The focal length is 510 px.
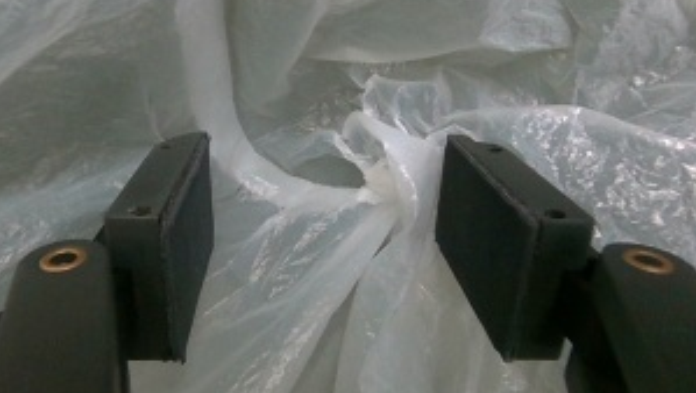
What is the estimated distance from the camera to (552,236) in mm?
81

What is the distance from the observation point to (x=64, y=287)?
6.5 cm

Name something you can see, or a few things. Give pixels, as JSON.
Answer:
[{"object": "bag liner", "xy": [387, 159]}]

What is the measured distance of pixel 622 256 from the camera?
0.079 m

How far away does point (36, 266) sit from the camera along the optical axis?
0.068 metres

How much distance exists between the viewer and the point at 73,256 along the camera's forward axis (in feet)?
0.238

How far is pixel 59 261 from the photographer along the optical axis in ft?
0.235
